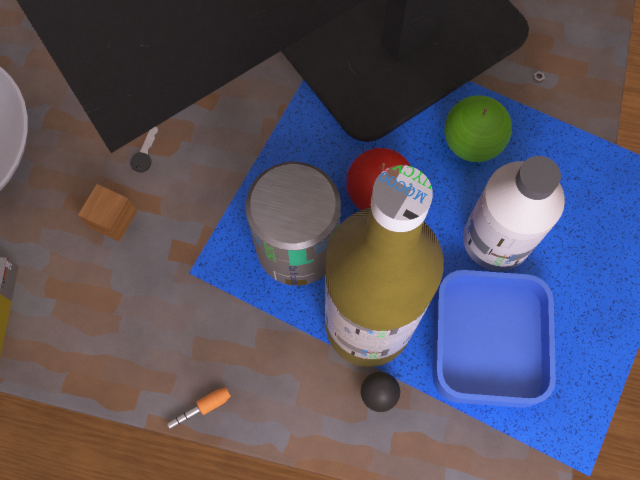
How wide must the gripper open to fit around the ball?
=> around 1.2 inches
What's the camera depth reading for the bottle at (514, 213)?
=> around 22.5 inches
